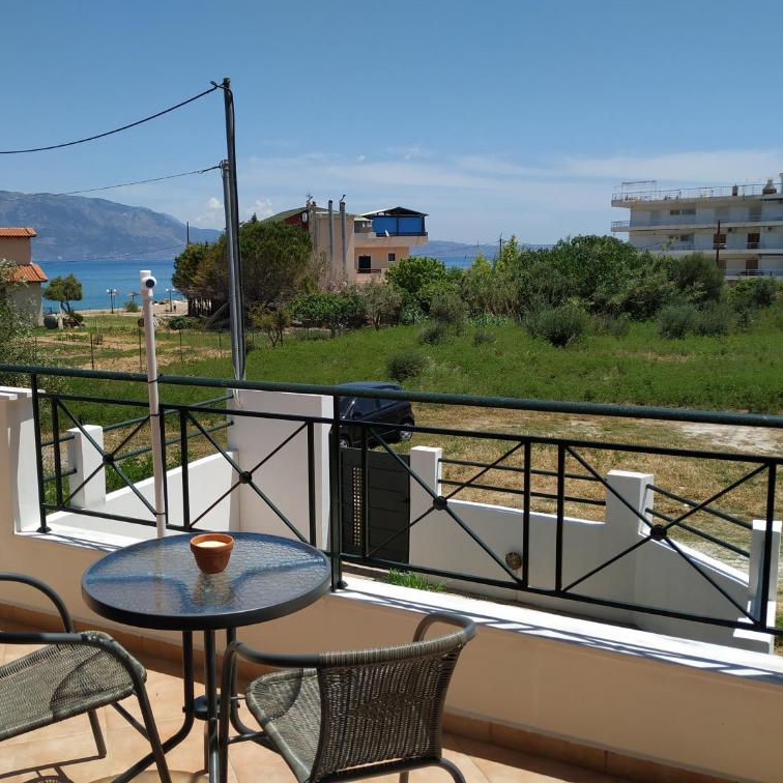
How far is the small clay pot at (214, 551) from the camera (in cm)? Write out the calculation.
Opposite edges: (189, 545), (234, 545)
Physical size ≈ 11.1 cm
Apparent size = 234 - 189 = 45 px
Focal length ≈ 810 px
Depth = focal length × physical size / apparent size = 810 × 11.1 / 45 = 199.8 cm
